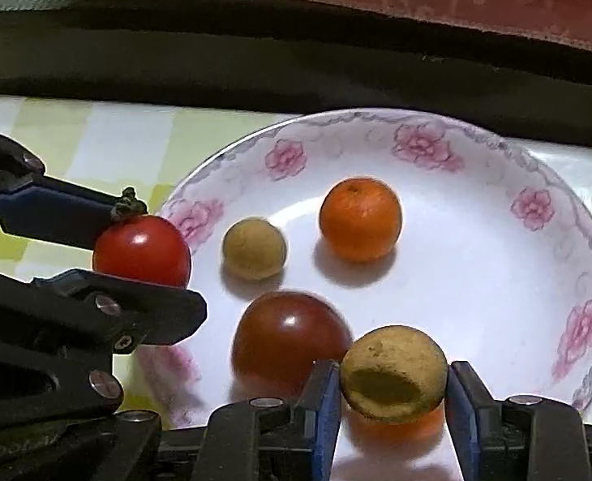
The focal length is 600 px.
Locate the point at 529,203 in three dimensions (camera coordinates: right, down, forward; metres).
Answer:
(0.099, -0.016, 0.244)

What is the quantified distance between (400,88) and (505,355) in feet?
0.489

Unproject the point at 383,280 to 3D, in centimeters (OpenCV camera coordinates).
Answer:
(3.6, 1.6, 24.5)

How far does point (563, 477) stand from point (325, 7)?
270mm

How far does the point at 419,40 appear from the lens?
284 mm

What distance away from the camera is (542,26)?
26.0cm

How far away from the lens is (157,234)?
6.78 inches

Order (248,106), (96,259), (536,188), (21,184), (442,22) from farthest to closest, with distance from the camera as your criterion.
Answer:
1. (248,106)
2. (442,22)
3. (536,188)
4. (96,259)
5. (21,184)

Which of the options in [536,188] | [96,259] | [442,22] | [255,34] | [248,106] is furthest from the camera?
[248,106]

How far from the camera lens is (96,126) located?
0.328 m

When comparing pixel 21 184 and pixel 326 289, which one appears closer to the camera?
pixel 21 184

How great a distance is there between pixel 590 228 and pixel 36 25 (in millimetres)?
324

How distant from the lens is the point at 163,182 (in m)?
0.300

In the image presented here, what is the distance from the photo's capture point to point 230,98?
326 mm

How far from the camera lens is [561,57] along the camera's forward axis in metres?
0.280

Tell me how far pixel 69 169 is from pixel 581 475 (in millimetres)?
299

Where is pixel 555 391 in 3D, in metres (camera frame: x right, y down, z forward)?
(0.086, 0.052, 0.185)

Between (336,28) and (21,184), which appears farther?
(336,28)

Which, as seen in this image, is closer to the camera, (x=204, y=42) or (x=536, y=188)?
(x=536, y=188)

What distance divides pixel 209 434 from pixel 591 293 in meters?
0.165

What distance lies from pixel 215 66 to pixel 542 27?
17.1cm

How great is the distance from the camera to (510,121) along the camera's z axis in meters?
0.292

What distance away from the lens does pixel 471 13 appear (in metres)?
0.271
